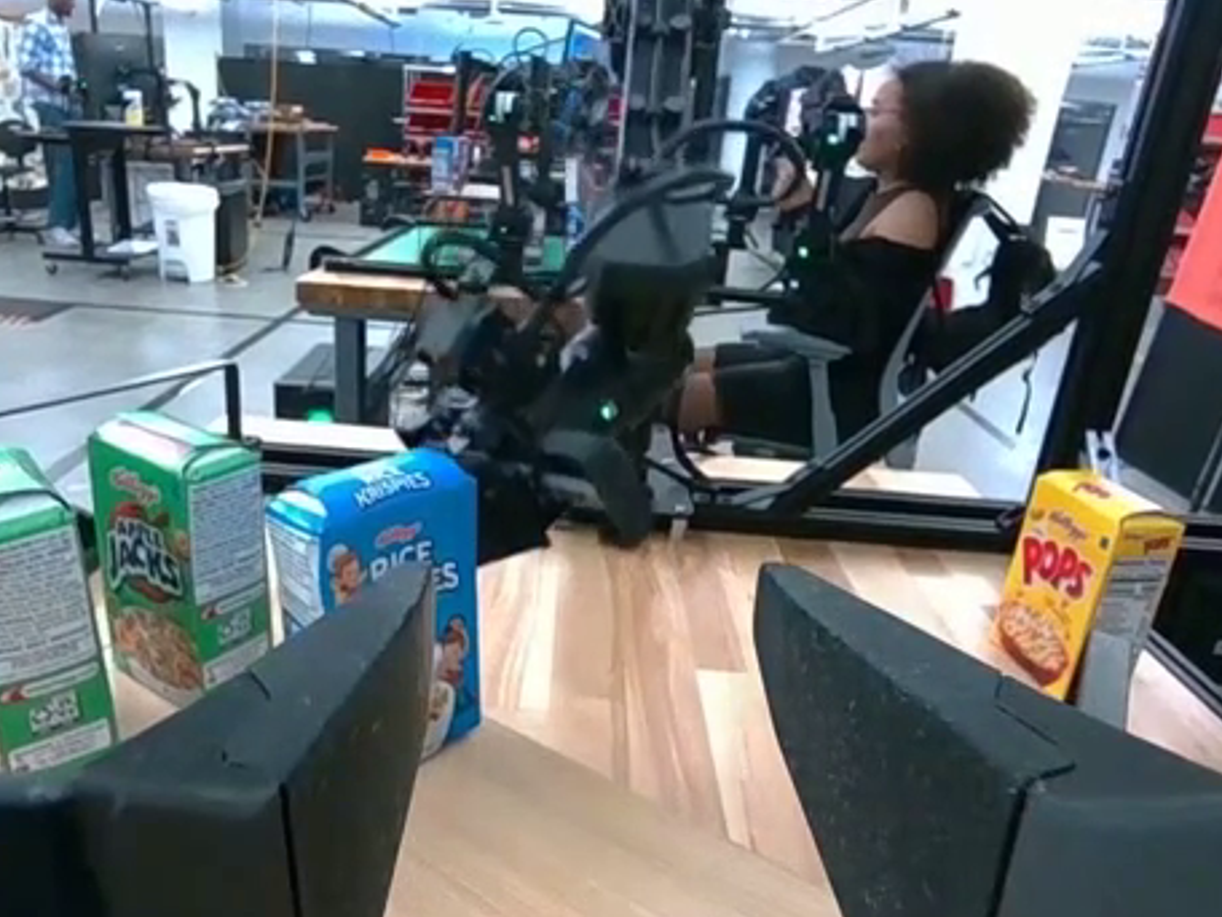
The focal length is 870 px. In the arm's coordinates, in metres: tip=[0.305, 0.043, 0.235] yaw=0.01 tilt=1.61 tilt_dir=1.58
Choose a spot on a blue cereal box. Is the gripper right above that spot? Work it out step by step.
Blue cereal box: pixel (376, 516)
Going straight down, the gripper lands: below the image
Error right in the image ≈ -0.066 m
Error up in the image ≈ 0.216 m
Image right, in the arm's axes = (cos(yaw), sin(yaw)) = (cos(0.01), sin(0.01)) = (1.000, 0.010)
Image up, in the arm's axes = (-sin(yaw), cos(yaw)) = (-0.010, 1.000)
Move = error right × image right + error up × image up = -0.066 × (1.000, 0.010) + 0.216 × (-0.010, 1.000) = (-0.068, 0.215) m
New position = tip + move = (0.305, 0.043) + (-0.068, 0.215) = (0.237, 0.258) m
Length of the move = √((-0.068)² + 0.215²) = 0.225 m
Lined up (within 0.02 m)? 0.225 ≥ 0.02, so no
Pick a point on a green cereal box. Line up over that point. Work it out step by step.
Green cereal box: pixel (1, 524)
Going straight down, the gripper lands: below the image
Error right in the image ≈ -0.192 m
Error up in the image ≈ 0.181 m
Image right, in the arm's axes = (cos(yaw), sin(yaw)) = (cos(0.01), sin(0.01)) = (1.000, 0.010)
Image up, in the arm's axes = (-sin(yaw), cos(yaw)) = (-0.010, 1.000)
Move = error right × image right + error up × image up = -0.192 × (1.000, 0.010) + 0.181 × (-0.010, 1.000) = (-0.194, 0.179) m
New position = tip + move = (0.305, 0.043) + (-0.194, 0.179) = (0.111, 0.222) m
Length of the move = √((-0.194)² + 0.179²) = 0.264 m
Already lined up (within 0.02 m)? 0.264 ≥ 0.02, so no
